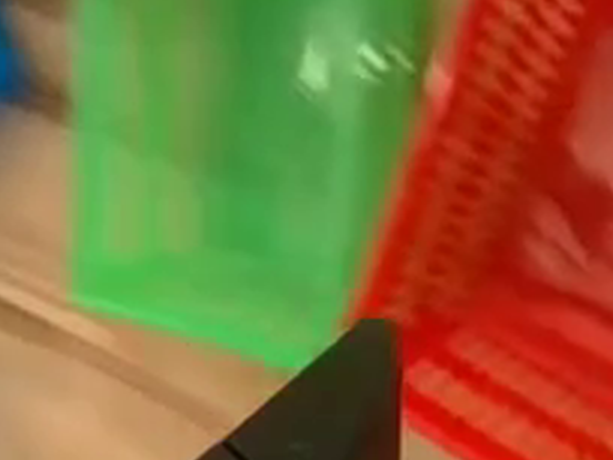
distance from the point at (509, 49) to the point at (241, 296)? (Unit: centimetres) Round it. Straight line: 14 centimetres.
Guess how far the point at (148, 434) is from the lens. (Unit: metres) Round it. I'd estimate 0.43 metres.
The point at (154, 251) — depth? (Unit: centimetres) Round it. It's roughly 38 centimetres from the lens.
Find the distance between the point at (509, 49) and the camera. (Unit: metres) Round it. 0.27 metres, roughly.
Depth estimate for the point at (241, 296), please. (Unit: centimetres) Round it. It's about 36 centimetres away.
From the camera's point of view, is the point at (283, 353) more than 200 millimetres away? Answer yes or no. Yes
